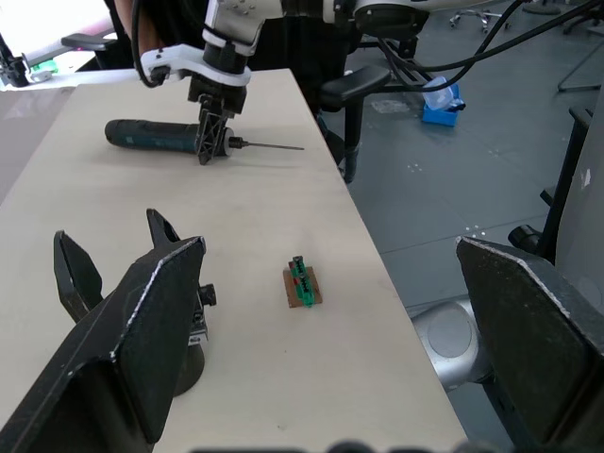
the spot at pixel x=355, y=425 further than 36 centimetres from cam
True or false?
False.
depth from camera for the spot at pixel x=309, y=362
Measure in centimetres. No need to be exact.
27
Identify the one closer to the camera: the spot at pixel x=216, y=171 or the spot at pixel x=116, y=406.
spot at pixel x=116, y=406
